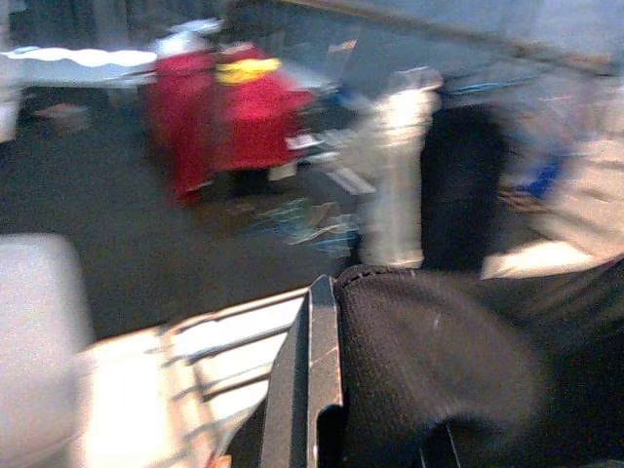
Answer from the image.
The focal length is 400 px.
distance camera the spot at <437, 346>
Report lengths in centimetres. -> The depth is 7.9 cm.
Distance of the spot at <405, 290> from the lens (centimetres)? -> About 9.1 cm from the camera.
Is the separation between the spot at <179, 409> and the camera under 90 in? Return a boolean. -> true
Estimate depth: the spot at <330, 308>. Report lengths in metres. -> It's roughly 0.086 m from the lens.
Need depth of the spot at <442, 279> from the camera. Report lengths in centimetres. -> Somewhere near 10.0 cm.
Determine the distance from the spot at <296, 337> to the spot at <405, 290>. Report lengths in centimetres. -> ~2.7 cm
